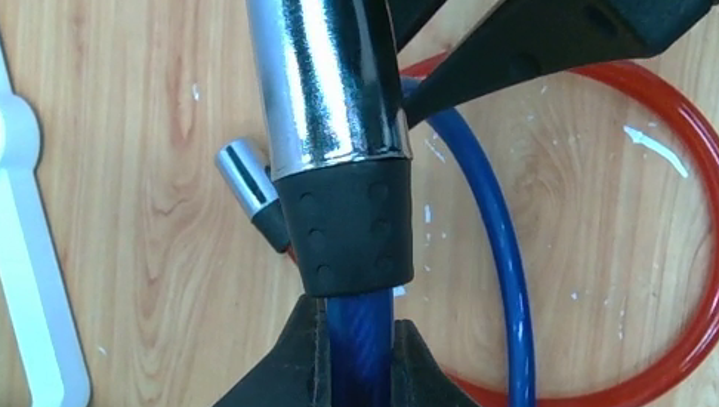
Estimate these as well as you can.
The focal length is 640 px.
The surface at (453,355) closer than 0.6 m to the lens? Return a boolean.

true

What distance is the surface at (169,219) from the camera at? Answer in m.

0.369 m

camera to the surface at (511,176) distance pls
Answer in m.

0.298 m

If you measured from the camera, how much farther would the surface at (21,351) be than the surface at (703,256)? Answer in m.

0.113 m

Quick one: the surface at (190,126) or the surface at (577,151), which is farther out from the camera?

the surface at (190,126)

